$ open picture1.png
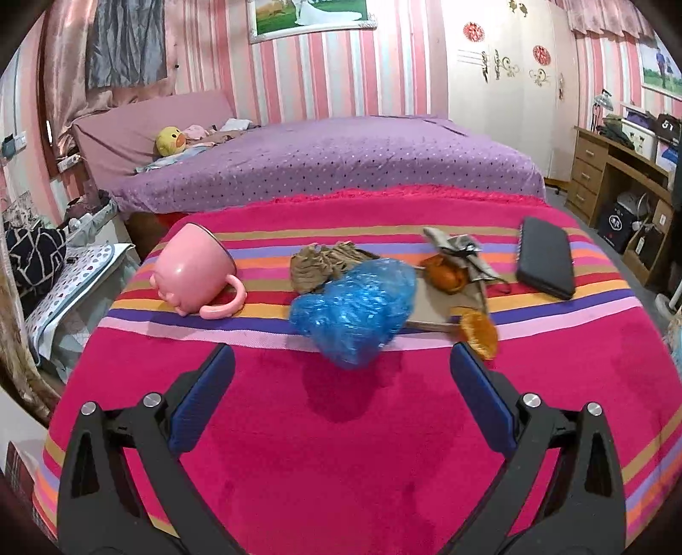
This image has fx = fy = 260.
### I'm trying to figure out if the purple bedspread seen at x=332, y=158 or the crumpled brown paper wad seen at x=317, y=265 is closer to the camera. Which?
crumpled brown paper wad

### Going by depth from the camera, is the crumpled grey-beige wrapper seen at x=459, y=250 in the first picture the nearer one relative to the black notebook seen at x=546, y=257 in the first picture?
Yep

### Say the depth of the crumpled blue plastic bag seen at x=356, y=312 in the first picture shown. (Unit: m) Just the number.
0.164

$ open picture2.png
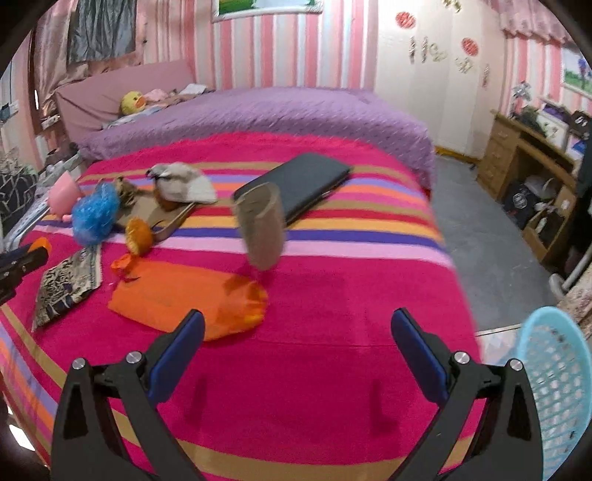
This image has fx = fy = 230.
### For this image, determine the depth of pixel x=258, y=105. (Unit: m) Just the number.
0.940

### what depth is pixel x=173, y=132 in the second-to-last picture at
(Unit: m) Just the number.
1.365

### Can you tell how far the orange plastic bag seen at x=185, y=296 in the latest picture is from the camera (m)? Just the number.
0.159

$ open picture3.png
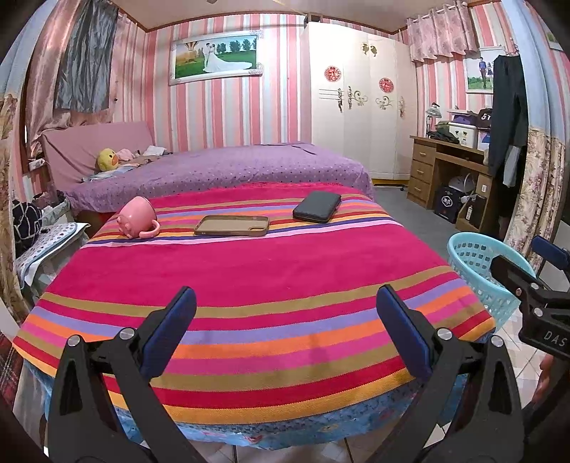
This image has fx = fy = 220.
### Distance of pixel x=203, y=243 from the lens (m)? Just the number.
0.379

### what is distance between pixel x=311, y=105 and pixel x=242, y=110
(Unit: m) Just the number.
1.030

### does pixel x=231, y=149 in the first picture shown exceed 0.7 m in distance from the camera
Yep

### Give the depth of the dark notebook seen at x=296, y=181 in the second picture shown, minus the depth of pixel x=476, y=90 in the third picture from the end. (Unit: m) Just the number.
-1.376

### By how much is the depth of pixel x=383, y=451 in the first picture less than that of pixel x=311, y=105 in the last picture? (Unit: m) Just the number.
2.107

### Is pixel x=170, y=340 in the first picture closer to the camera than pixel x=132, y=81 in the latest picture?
Yep

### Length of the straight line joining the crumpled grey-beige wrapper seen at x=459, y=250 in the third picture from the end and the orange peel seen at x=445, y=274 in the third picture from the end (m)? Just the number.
0.027

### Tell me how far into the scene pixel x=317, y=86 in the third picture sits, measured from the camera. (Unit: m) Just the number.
2.152

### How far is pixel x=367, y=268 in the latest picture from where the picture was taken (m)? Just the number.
0.303

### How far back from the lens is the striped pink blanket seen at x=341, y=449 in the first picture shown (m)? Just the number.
0.137

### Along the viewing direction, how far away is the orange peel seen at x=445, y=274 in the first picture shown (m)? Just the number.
0.227

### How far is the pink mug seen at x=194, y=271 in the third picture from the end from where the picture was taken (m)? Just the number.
0.215

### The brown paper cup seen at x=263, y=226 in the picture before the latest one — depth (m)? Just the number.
0.163

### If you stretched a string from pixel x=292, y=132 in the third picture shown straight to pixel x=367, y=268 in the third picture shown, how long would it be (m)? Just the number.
2.970

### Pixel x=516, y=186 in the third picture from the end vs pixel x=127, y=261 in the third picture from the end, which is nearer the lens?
pixel x=127, y=261 in the third picture from the end

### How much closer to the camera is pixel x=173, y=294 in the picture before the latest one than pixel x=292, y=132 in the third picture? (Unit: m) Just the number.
2.764

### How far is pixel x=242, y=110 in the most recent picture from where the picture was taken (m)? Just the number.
2.696

